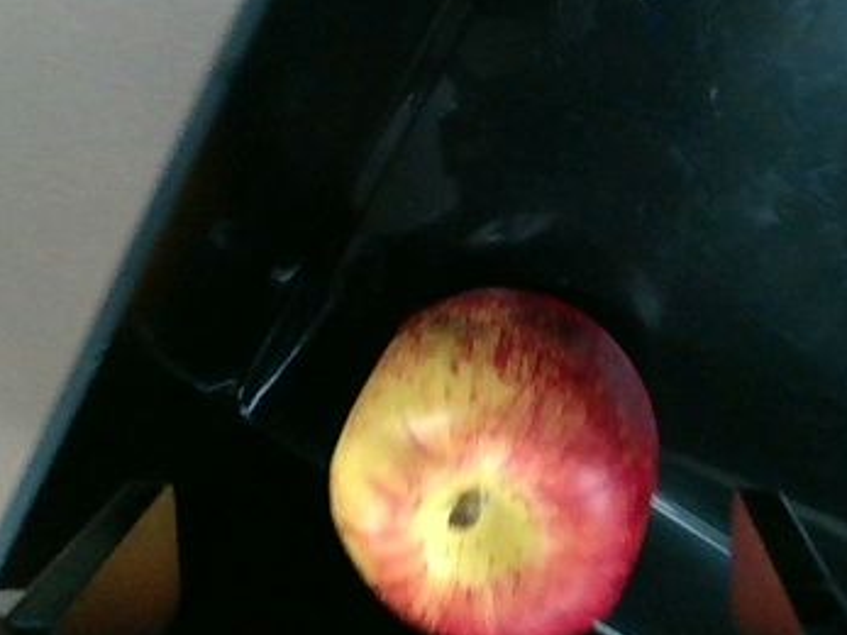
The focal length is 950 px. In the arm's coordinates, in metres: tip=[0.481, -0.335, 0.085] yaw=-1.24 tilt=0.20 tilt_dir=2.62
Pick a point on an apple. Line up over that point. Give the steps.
Apple: at (496, 445)
Where the gripper would land: (477, 473)
Gap right in the image ~ 0.003 m
Gap up in the image ~ 0.006 m
Image right, in the arm's axes = (cos(yaw), sin(yaw)) = (cos(-1.24), sin(-1.24)) = (0.325, -0.946)
Image up, in the arm's axes = (-sin(yaw), cos(yaw)) = (0.946, 0.325)
Move = gap right * image right + gap up * image up = 0.003 * (0.325, -0.946) + 0.006 * (0.946, 0.325) = (0.007, -0.001) m
Target = tip + move = (0.481, -0.335) + (0.007, -0.001) = (0.488, -0.336) m
Length of the move = sqrt(0.007**2 + (-0.001)**2) = 0.007 m
Lined up before the move (within 0.02 m)? 0.007 < 0.02, so yes
